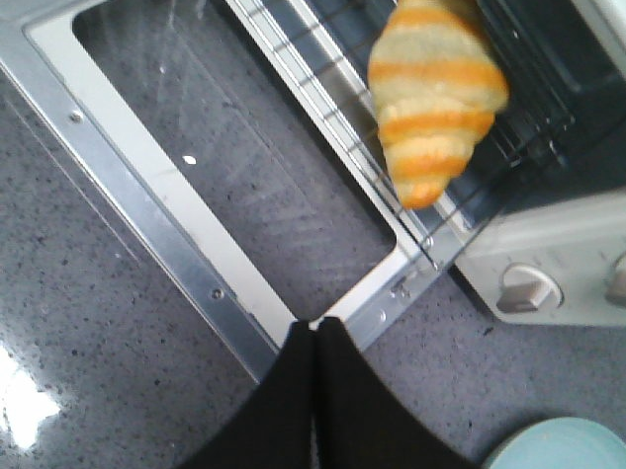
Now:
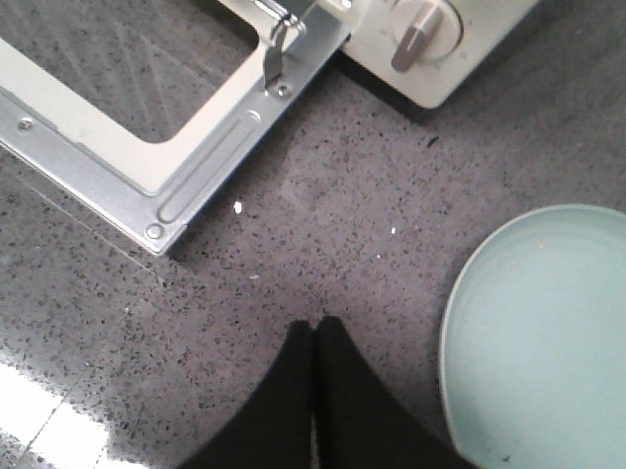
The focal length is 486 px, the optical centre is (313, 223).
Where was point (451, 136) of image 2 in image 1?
[502, 330]
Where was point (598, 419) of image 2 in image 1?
out of view
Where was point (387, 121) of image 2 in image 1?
[459, 306]
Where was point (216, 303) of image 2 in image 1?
hidden
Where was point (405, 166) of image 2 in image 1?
[464, 349]
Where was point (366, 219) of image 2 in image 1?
[429, 393]
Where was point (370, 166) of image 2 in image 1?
[439, 345]
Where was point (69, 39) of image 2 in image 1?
[242, 198]
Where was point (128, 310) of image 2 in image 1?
hidden
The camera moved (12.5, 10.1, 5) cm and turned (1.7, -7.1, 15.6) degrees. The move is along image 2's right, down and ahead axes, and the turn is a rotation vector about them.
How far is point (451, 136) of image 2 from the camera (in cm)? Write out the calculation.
Same point in image 1: (502, 330)
Lens distortion: small
Without the rotation = (502, 330) rotated by (-1.7, 7.1, -15.6) degrees = (602, 285)
Shift in x = 602 − 451 = 151 px
Pixels from centre = 602 − 313 = 289 px
Depth = (focal length × move right − pixels from centre × move ahead) / shift = (486 × 12.5 − 289 × 5) / 151 = (6075 − 1445) / 151 = 4630 / 151 = 30.7 cm
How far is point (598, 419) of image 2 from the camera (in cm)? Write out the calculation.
Same point in image 1: out of view, so can't triangulate
Depth ≈ 27.4 cm
